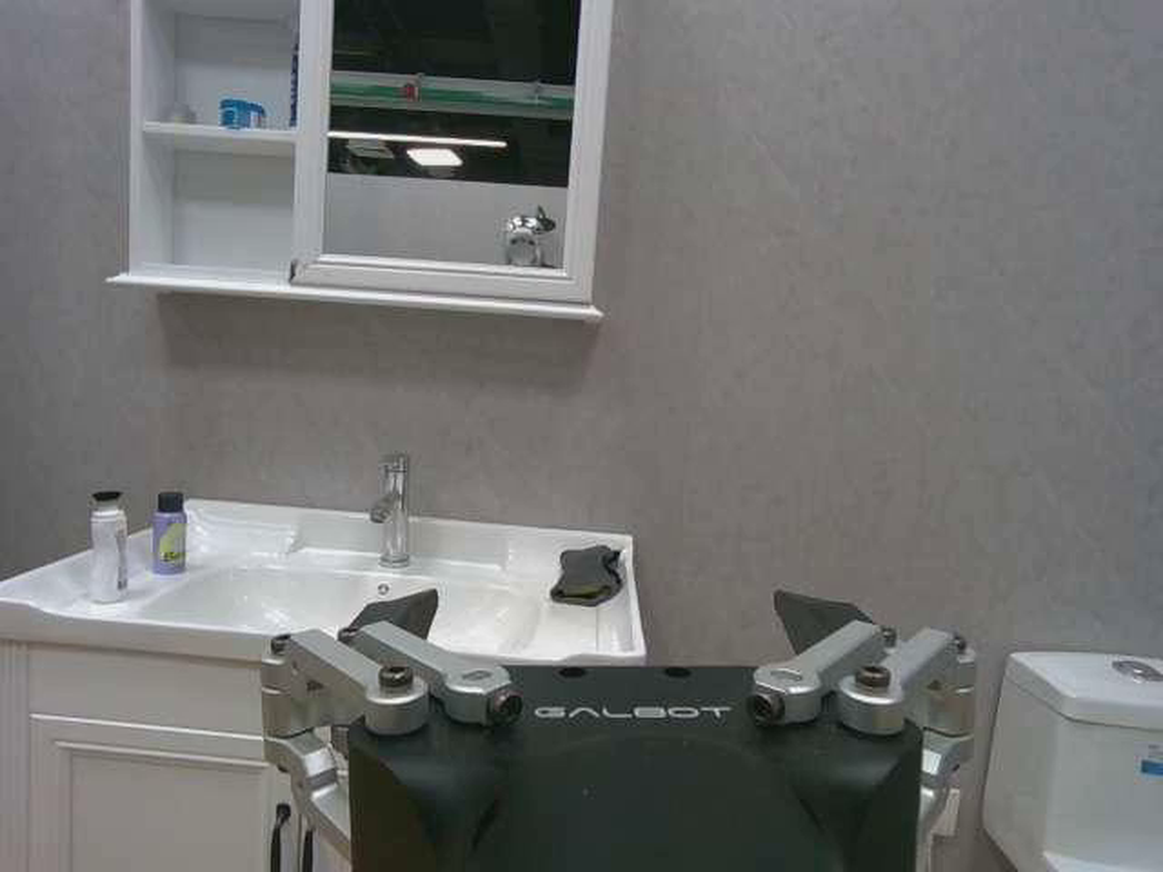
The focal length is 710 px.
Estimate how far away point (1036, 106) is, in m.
1.11
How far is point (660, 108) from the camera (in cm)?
115.6
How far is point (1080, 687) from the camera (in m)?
1.09
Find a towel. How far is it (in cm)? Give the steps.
Pixel: (587, 573)
Endpoints: (560, 575), (622, 575)
Apparent size = 622 - 560 = 62 px
Real size ≈ 9.6 cm
Distance from the camera = focal length · real size / apparent size = 710 · 9.6 / 62 = 109.9 cm
